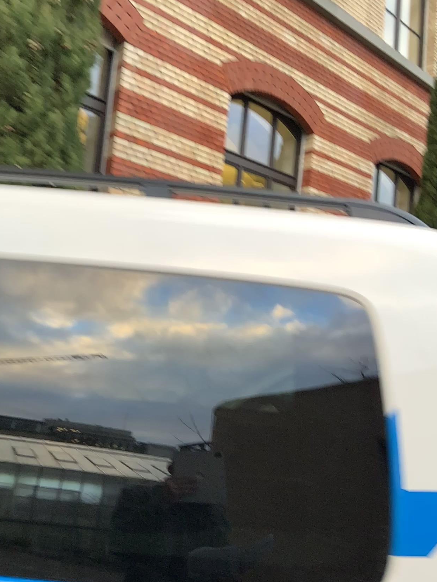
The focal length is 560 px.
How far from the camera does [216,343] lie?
39.3 inches

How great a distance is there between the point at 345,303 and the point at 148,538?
0.54 m

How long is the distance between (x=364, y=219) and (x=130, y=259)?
473mm

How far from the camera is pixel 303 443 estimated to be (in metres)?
0.98

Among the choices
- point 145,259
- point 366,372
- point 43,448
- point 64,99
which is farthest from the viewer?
point 64,99

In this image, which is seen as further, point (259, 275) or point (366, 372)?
point (259, 275)

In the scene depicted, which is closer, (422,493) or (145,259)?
(422,493)

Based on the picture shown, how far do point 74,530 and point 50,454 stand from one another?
0.14 m

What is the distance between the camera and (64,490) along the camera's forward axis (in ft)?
3.03

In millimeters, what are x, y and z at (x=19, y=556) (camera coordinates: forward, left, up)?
(910, 322, -430)

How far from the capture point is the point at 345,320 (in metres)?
1.04

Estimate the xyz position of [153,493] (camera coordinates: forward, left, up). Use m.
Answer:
(0.92, 0.11, -0.33)

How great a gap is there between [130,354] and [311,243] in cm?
40

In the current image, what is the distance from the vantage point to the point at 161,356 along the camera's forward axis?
98 centimetres

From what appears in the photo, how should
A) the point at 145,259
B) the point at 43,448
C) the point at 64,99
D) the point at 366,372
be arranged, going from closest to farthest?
the point at 43,448
the point at 366,372
the point at 145,259
the point at 64,99

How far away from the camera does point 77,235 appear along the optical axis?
3.57 feet

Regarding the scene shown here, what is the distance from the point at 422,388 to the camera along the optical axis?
100cm

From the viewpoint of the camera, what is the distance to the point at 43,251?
1.06 meters

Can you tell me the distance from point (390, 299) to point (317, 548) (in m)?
0.45

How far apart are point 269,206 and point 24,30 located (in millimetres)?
3000

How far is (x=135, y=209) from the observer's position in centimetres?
111

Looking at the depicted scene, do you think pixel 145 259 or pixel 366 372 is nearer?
pixel 366 372

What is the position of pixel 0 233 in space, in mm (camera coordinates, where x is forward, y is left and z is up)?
(1086, 425, 113)
